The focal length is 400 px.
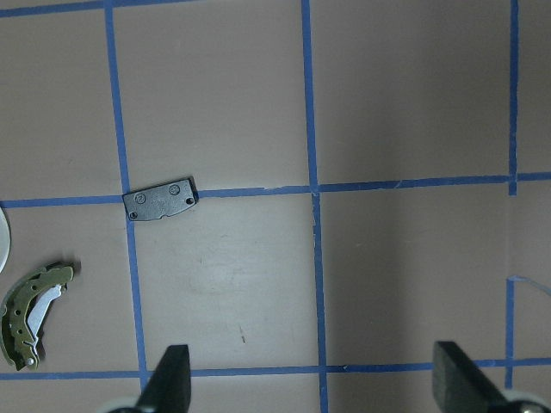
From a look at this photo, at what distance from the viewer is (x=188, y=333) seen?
52.4 cm

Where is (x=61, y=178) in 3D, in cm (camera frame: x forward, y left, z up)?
(50.6, 27.7, 3.5)

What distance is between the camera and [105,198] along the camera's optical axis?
0.507 m

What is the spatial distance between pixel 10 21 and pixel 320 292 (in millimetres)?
511

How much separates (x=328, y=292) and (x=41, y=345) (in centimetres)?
39.1

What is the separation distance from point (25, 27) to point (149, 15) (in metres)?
0.155

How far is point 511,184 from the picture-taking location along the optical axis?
0.488 meters

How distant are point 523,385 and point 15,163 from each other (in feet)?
2.353

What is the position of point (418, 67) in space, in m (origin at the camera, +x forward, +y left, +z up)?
(0.475, -0.167, 0.165)

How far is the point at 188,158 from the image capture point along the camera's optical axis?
497mm

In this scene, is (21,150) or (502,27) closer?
(502,27)

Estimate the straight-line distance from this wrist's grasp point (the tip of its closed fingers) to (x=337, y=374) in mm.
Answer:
404

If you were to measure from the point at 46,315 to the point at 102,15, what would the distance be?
39.2 centimetres

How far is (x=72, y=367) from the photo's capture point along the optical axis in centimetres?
53.6

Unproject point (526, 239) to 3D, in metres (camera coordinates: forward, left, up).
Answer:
(0.496, -0.308, -0.042)

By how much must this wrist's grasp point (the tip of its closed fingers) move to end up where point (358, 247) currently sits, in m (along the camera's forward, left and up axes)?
(0.343, -0.088, 0.006)

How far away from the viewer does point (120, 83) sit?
489 mm

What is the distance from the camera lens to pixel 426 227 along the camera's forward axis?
498 millimetres

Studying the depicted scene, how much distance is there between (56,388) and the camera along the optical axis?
0.540 metres

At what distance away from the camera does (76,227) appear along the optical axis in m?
0.513

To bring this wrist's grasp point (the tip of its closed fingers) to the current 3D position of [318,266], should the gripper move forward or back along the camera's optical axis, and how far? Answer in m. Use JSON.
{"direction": "forward", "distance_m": 0.347}

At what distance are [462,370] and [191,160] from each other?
1.390 ft

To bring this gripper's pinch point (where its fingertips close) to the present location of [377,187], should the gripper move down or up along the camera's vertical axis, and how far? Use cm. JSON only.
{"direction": "up", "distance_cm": 8.2}
